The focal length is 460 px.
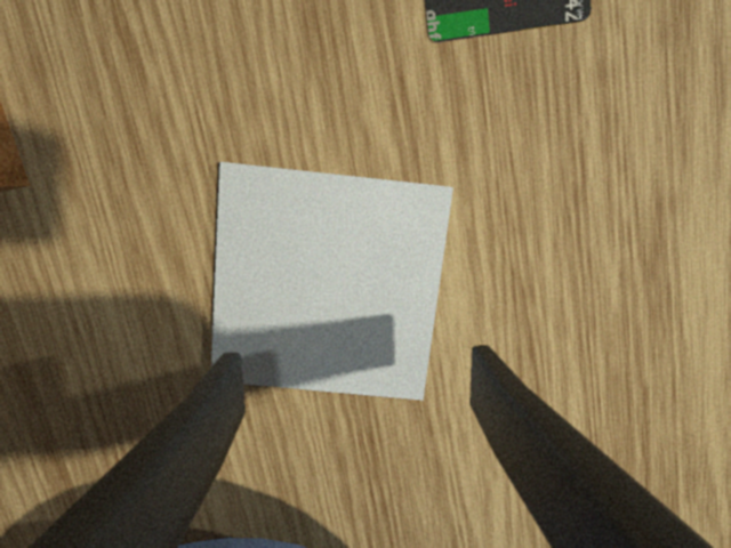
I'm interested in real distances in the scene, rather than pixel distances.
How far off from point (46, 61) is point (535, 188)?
17.1 centimetres

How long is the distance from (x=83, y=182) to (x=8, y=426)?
0.101m

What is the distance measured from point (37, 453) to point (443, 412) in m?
0.160

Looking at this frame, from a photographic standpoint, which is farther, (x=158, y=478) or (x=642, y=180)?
(x=642, y=180)

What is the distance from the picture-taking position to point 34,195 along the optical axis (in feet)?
0.530

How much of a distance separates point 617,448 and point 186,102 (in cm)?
20.8

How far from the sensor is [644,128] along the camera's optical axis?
16.1 cm

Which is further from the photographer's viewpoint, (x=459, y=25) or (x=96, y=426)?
(x=96, y=426)

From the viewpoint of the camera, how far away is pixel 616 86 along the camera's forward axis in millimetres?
158

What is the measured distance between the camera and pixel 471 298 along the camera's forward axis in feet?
0.565

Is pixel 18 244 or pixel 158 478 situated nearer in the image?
pixel 158 478

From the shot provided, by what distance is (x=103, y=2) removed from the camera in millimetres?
150

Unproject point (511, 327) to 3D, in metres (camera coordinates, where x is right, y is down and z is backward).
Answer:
(0.055, 0.020, -0.175)

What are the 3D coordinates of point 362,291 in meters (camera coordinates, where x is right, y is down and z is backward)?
(-0.001, 0.006, -0.168)

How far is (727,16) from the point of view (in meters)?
0.154

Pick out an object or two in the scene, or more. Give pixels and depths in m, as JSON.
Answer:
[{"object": "tile", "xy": [328, 279], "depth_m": 0.167}]

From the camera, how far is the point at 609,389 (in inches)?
7.11

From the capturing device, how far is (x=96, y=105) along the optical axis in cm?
15.6
